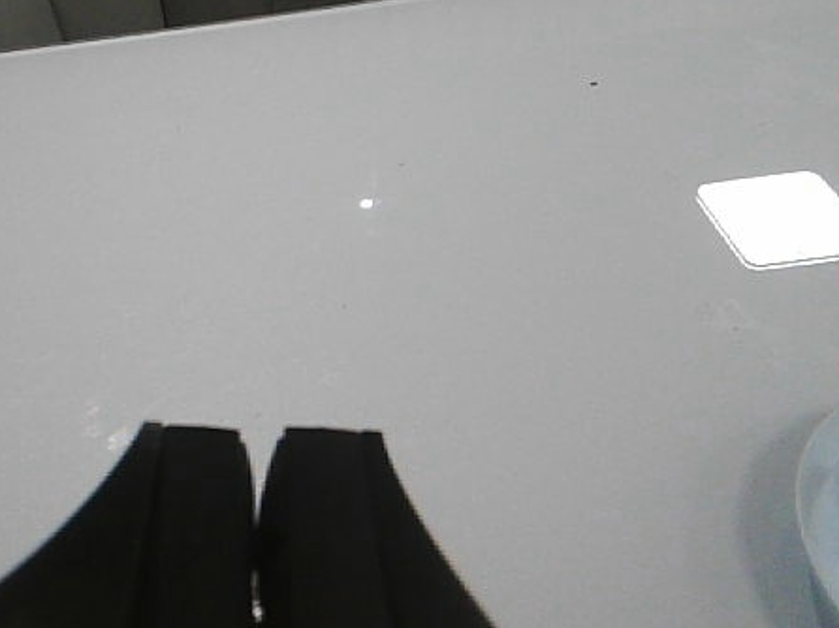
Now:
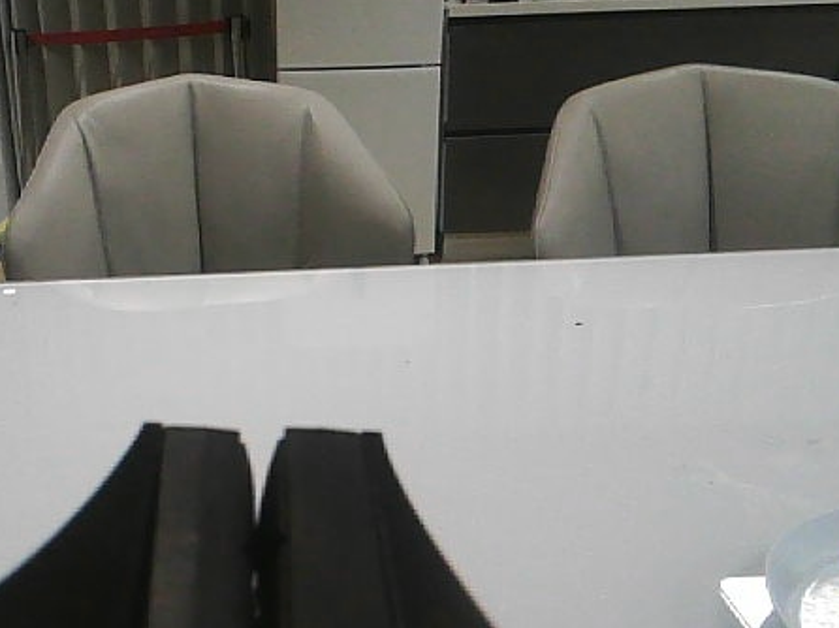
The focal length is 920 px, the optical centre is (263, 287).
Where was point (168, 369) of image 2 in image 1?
[137, 192]
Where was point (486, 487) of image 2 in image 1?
[494, 354]
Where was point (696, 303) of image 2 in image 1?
[728, 37]
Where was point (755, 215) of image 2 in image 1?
out of view
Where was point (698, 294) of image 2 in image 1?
[730, 21]
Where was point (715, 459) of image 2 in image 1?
[742, 293]
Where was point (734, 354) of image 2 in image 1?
[768, 121]
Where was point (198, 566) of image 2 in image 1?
on the gripper
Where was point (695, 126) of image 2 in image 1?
out of view
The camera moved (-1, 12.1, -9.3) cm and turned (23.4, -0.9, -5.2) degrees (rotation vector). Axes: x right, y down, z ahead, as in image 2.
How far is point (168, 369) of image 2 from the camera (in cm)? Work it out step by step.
Match in image 1: (137, 192)
Lens distortion: small
Without the rotation = (137, 192) rotated by (-23.4, 0.9, 5.2) degrees = (139, 565)
Shift in y = 565 − 369 = 196 px
Pixels from centre = 565 − 287 = 278 px
Depth = (focal length × move down − pixels from centre × move ahead) ÷ shift = (920 × 12.1 − 278 × (-9.3)) ÷ 196 = (11132 − (-2585.4)) ÷ 196 = 13717.4 ÷ 196 = 70.0 cm
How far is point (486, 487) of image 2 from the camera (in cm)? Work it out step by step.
Match in image 1: (494, 354)
Lens distortion: small
Without the rotation = (494, 354) rotated by (-23.4, 0.9, 5.2) degrees = (514, 794)
Shift in y = 794 − 487 = 307 px
Pixels from centre = 794 − 287 = 507 px
Depth = (focal length × move down − pixels from centre × move ahead) ÷ shift = (920 × 12.1 − 507 × (-9.3)) ÷ 307 = (11132 − (-4715.1)) ÷ 307 = 15847.1 ÷ 307 = 51.6 cm
